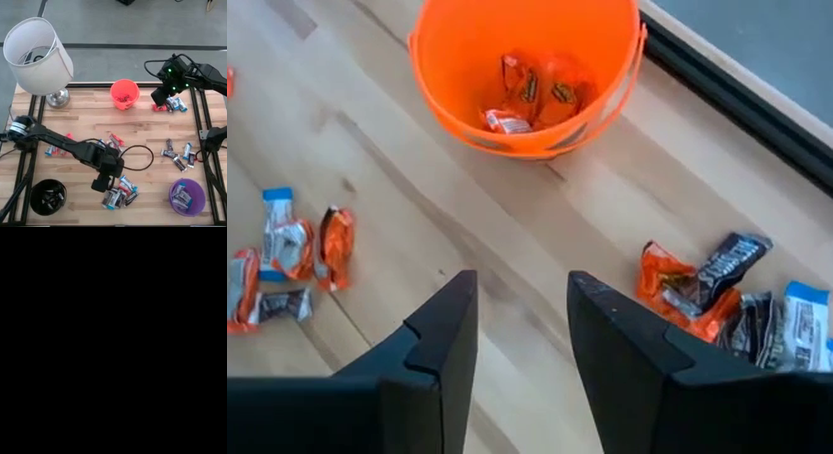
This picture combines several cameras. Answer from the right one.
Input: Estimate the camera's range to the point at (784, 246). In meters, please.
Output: Roughly 0.332 meters from the viewpoint.
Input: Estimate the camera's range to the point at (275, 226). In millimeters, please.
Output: The depth is 377 millimeters.
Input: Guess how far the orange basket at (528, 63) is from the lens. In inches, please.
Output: 14.3 inches from the camera.
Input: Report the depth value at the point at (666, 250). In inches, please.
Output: I'd say 13.5 inches.
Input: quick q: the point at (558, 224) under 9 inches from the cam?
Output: No
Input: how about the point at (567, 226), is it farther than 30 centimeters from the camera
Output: Yes
